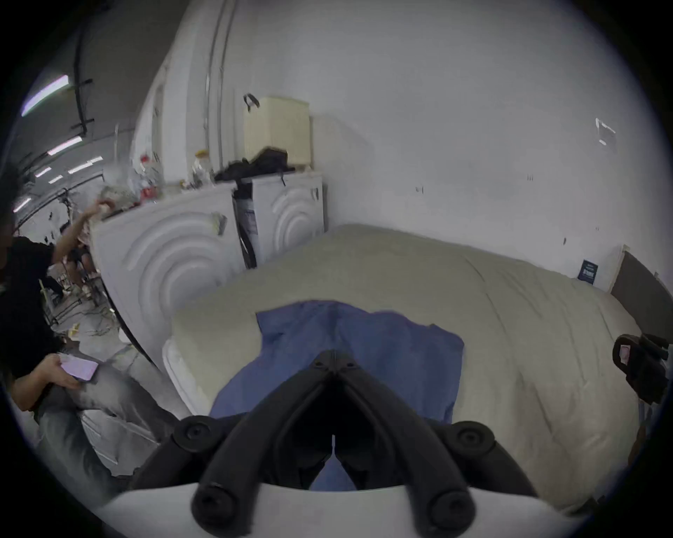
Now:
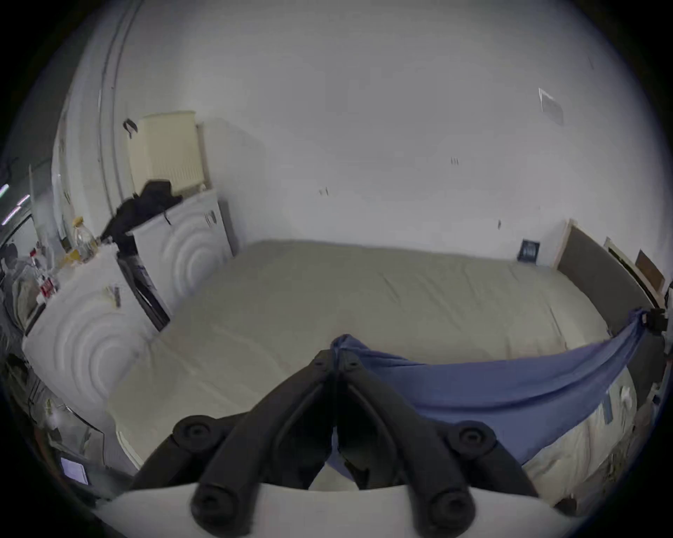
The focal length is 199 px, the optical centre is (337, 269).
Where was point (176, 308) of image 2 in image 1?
[268, 258]
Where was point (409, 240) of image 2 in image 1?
[488, 244]
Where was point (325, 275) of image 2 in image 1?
[421, 254]
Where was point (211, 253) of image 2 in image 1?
[308, 223]
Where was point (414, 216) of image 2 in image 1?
[495, 222]
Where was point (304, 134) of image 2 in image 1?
[408, 137]
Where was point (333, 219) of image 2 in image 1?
[425, 215]
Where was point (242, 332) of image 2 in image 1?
[349, 279]
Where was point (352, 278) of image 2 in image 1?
[445, 260]
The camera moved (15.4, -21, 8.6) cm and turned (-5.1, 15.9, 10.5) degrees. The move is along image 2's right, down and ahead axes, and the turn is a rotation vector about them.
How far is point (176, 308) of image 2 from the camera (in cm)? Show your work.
In image 1: (268, 258)
Lens distortion: too large to triangulate
Depth by eye ~ 69.6 cm
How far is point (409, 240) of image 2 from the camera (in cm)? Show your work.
In image 1: (488, 244)
Lens distortion: too large to triangulate
Depth by eye ~ 100.5 cm
